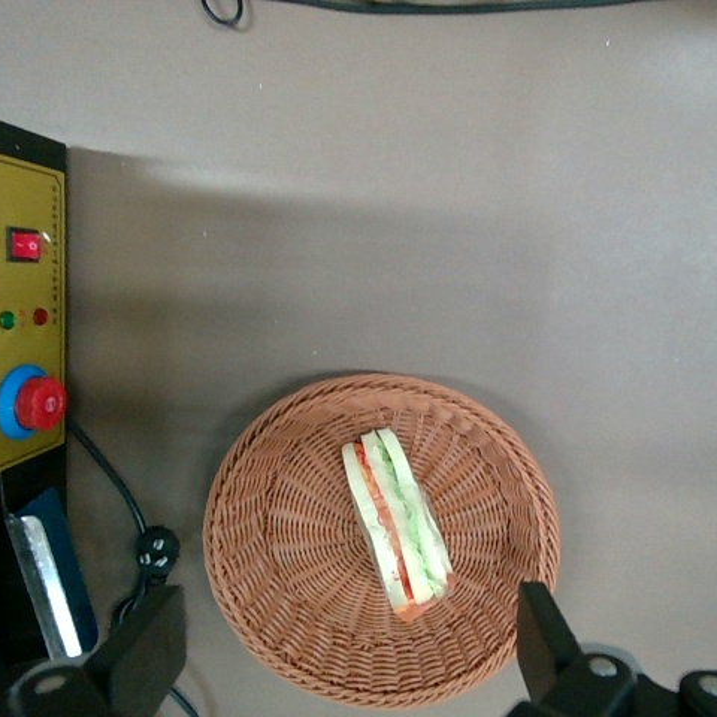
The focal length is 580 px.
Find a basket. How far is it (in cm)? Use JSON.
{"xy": [268, 495], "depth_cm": 51.4}
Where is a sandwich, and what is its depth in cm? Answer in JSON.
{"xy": [396, 519], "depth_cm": 43.9}
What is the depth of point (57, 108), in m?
0.48
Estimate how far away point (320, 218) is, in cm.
49.1
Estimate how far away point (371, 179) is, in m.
0.49
